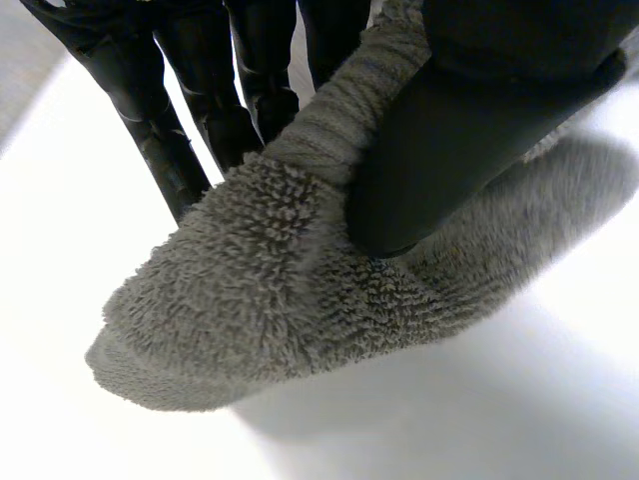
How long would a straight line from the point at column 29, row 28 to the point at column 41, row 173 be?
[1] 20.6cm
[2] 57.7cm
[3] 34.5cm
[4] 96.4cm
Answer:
[1] 20.6cm
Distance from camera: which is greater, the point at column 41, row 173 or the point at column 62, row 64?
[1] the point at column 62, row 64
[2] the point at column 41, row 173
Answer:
[1] the point at column 62, row 64
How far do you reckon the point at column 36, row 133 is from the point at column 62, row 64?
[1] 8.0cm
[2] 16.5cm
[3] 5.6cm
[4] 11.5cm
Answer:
[4] 11.5cm
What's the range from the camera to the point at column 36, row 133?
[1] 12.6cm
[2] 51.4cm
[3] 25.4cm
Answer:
[2] 51.4cm
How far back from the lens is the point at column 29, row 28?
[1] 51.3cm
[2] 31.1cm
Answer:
[1] 51.3cm
